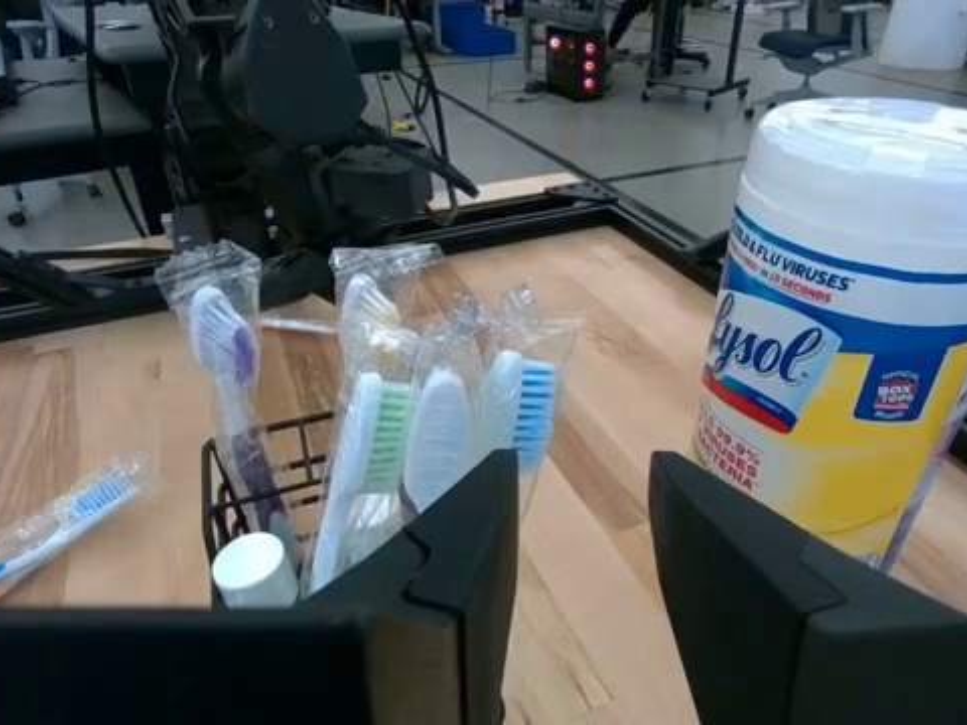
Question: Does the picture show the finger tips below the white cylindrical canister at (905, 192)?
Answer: yes

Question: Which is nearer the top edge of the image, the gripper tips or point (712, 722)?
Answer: the gripper tips

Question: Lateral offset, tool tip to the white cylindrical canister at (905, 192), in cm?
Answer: right: 10.8 centimeters

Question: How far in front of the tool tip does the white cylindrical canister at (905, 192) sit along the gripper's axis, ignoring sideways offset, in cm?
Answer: about 11.1 centimeters

